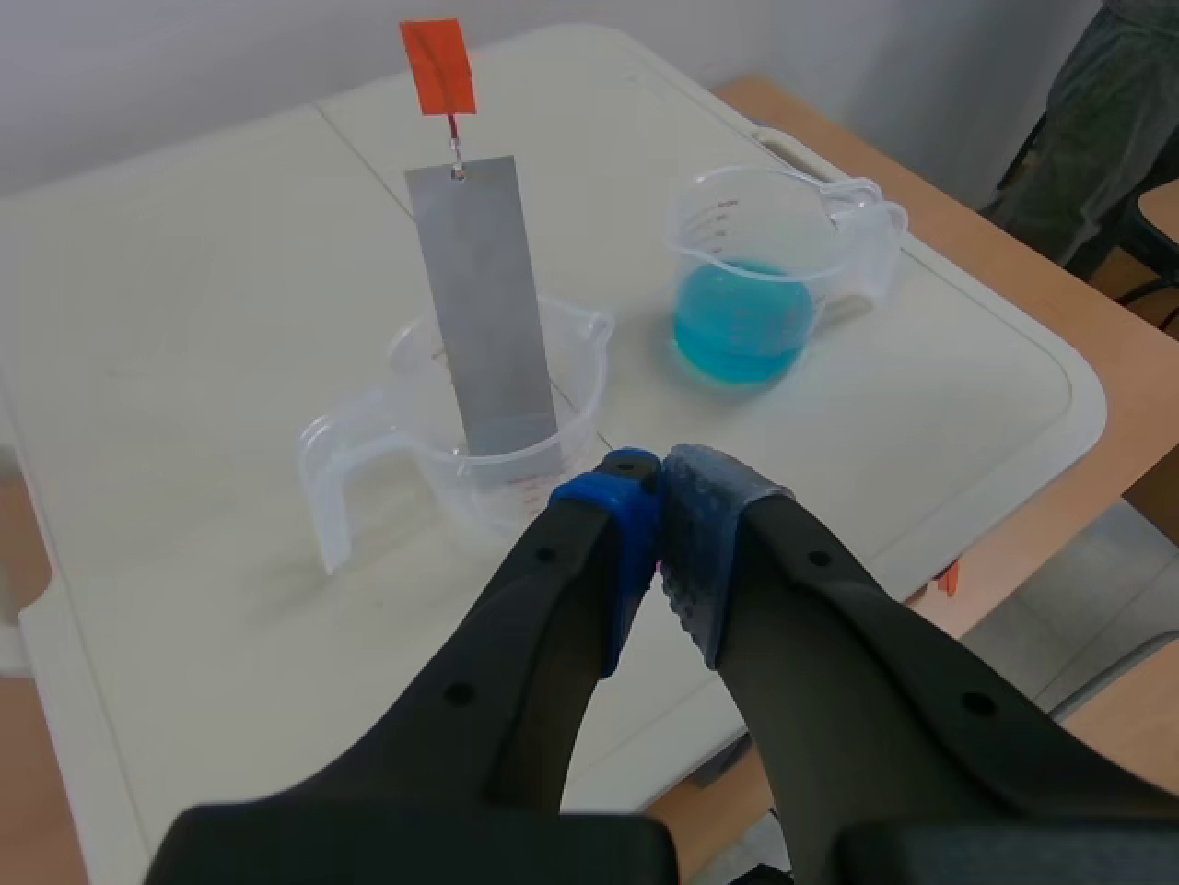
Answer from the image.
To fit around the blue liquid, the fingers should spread 2.7 inches.
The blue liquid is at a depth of 14.5 inches.
